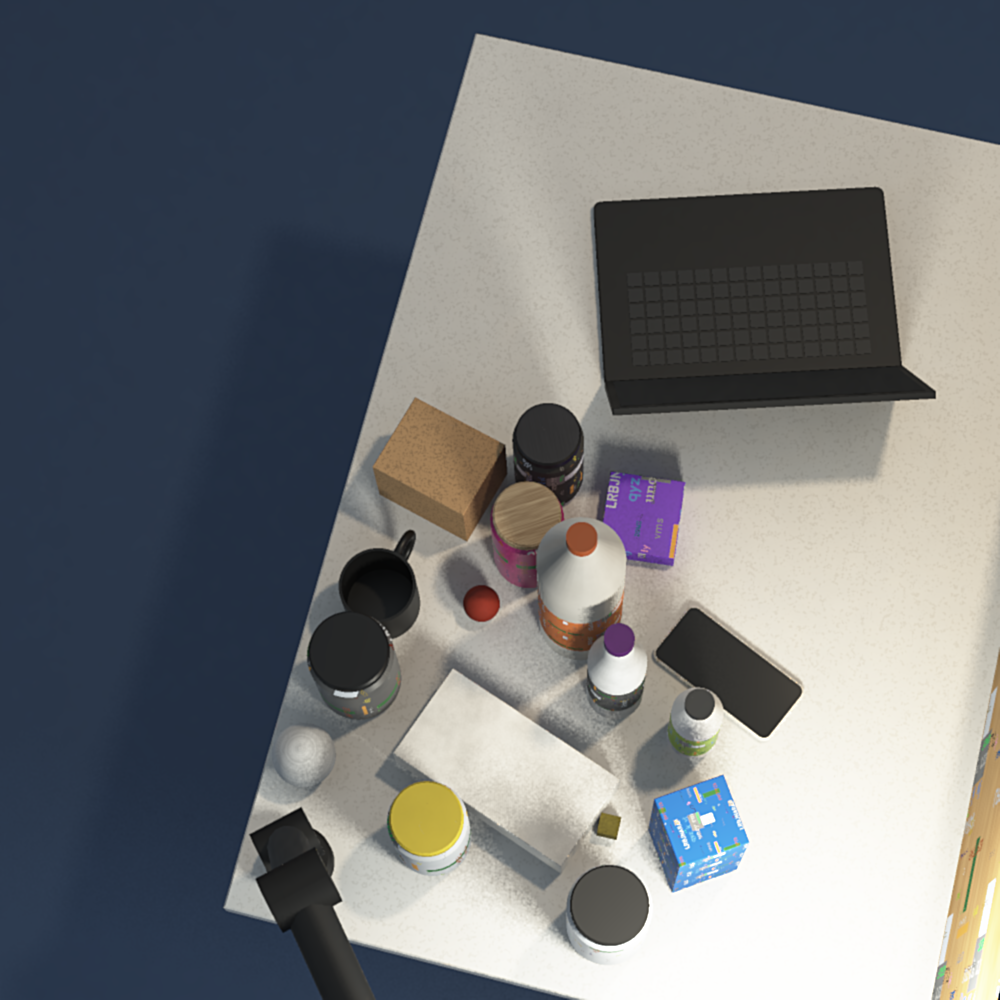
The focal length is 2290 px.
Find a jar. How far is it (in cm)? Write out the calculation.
Pixel: (549, 450)
Endpoints: (548, 403), (548, 488)
Size in the image = 488 - 403 = 85 px
Actual size ≈ 9.2 cm
Depth = focal length × actual size / size in the image = 2290 × 9.2 / 85 = 247.9 cm
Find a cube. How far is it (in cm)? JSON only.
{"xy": [609, 826], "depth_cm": 236.8}
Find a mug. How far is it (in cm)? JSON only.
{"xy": [383, 586], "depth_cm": 247.1}
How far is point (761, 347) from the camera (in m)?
2.53
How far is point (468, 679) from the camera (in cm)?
239.2
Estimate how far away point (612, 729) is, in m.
2.42
